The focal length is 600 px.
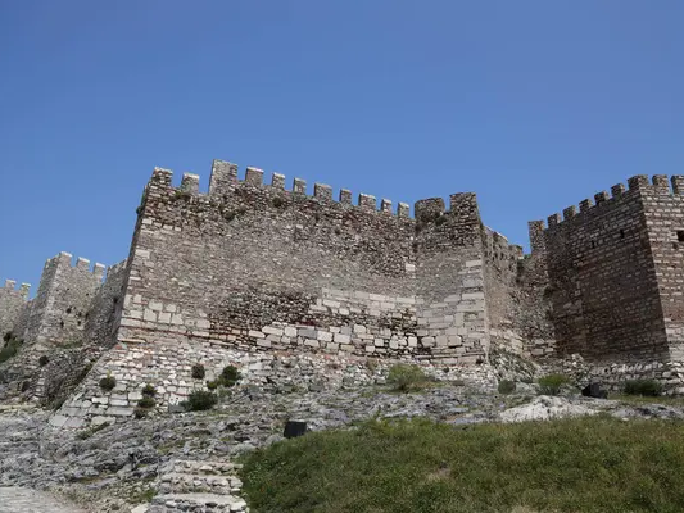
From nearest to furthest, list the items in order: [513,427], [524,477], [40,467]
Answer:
[524,477], [513,427], [40,467]

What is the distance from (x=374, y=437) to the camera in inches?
457

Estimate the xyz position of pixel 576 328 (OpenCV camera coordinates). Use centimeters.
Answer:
(935, 289, 2346)

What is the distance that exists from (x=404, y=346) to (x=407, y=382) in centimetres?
381

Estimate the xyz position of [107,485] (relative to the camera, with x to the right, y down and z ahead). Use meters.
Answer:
(-4.46, 4.35, 11.43)

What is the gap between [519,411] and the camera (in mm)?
12916

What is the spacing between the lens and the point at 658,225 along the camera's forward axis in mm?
22092

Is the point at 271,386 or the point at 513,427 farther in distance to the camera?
the point at 271,386

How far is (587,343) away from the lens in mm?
22876

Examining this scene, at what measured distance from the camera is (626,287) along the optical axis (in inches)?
866

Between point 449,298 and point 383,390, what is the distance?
5954mm

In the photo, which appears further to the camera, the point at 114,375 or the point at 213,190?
the point at 213,190

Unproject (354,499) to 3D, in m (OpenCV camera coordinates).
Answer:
(0.20, 3.72, 9.10)

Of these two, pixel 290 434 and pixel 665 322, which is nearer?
pixel 290 434

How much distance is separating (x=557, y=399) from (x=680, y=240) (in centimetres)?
1185

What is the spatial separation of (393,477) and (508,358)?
14.0m

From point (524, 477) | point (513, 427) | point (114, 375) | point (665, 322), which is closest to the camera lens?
point (524, 477)

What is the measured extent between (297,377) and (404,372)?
3882 mm

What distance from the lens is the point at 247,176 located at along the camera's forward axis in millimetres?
22574

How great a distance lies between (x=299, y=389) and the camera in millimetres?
18808

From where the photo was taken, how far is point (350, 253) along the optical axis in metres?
23.1

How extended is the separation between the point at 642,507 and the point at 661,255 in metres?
16.1

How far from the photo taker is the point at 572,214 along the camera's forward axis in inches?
994
